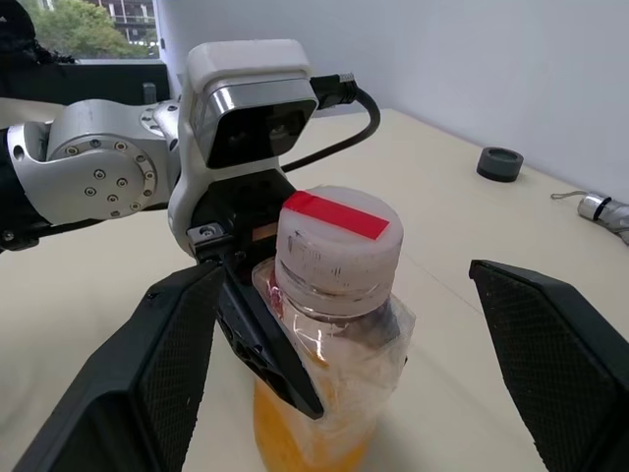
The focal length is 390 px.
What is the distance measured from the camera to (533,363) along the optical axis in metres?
0.076

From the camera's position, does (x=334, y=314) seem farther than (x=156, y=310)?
Yes

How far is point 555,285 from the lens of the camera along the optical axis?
7.6cm

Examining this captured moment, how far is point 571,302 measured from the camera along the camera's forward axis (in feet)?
0.235

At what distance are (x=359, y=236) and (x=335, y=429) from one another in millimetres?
74

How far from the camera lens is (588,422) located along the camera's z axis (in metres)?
0.062

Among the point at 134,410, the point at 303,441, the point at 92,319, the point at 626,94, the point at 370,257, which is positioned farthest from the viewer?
the point at 626,94

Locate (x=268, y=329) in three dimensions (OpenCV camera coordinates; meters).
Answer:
(-0.014, 0.031, 0.130)

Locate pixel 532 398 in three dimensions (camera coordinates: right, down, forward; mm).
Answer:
(45, 32, 77)

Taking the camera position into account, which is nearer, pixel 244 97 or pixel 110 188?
pixel 244 97

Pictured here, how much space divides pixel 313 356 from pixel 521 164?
24.41 inches

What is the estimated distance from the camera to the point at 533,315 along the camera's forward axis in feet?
0.251

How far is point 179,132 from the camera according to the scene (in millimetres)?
163

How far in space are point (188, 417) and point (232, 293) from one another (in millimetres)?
74

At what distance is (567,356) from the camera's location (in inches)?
2.62

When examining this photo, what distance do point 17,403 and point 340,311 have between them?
257 millimetres

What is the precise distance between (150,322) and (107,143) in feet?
0.518

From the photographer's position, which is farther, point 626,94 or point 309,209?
point 626,94

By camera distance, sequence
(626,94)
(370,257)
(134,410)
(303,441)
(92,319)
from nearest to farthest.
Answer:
1. (134,410)
2. (370,257)
3. (303,441)
4. (92,319)
5. (626,94)

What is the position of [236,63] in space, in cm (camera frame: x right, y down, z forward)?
(-2.5, -6.1, 13.3)

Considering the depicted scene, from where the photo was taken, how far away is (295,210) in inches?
5.37

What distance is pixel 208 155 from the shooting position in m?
0.150
